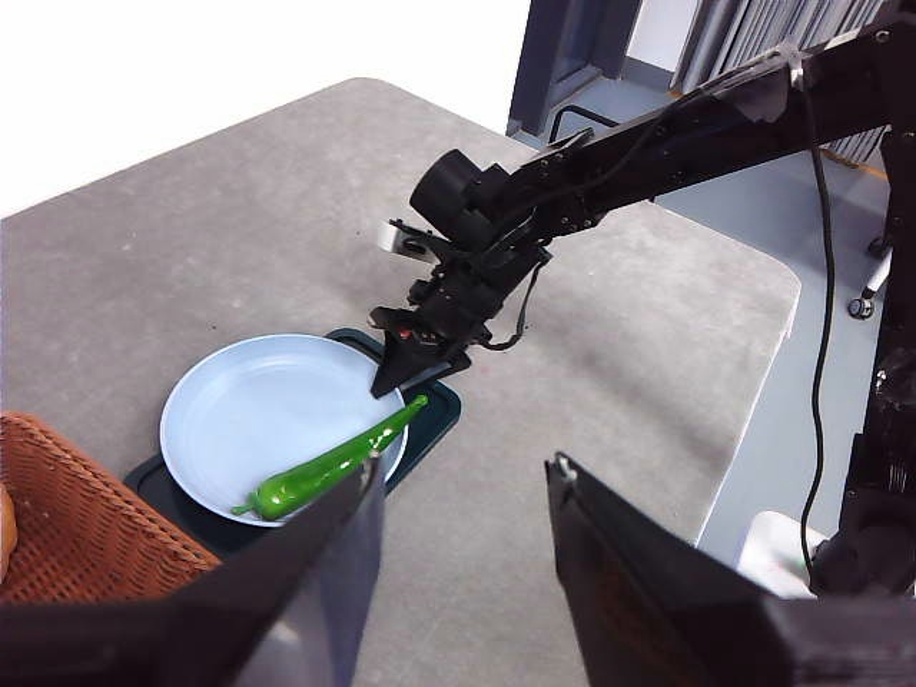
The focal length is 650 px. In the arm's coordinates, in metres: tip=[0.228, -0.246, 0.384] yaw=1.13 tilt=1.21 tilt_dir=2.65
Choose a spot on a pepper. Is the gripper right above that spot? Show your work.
Pepper: pixel (284, 493)
Spot straight below the gripper: below the picture
Error right in the picture ≈ -0.103 m
Error up in the picture ≈ 0.228 m
Picture right, in the arm's axes = (cos(yaw), sin(yaw)) = (cos(1.13), sin(1.13)) = (0.427, 0.904)
Picture up, in the arm's axes = (-sin(yaw), cos(yaw)) = (-0.904, 0.427)
Move = error right * picture right + error up * picture up = -0.103 * (0.427, 0.904) + 0.228 * (-0.904, 0.427) = (-0.250, 0.004) m
Target = tip + move = (0.228, -0.246) + (-0.250, 0.004) = (-0.022, -0.242) m
Distance to move = sqrt((-0.250)^2 + 0.004^2) = 0.250 m
Lined up (within 0.02 m)? 0.250 >= 0.02, so no
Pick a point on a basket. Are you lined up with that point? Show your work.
Basket: pixel (93, 544)
Spot straight below the gripper: below the picture
Error right in the picture ≈ -0.223 m
Error up in the picture ≈ 0.171 m
Picture right, in the arm's axes = (cos(yaw), sin(yaw)) = (cos(1.13), sin(1.13)) = (0.427, 0.904)
Picture up, in the arm's axes = (-sin(yaw), cos(yaw)) = (-0.904, 0.427)
Move = error right * picture right + error up * picture up = -0.223 * (0.427, 0.904) + 0.171 * (-0.904, 0.427) = (-0.250, -0.129) m
Target = tip + move = (0.228, -0.246) + (-0.250, -0.129) = (-0.022, -0.375) m
Distance to move = sqrt((-0.250)^2 + (-0.129)^2) = 0.281 m
Lined up (within 0.02 m)? 0.281 >= 0.02, so no
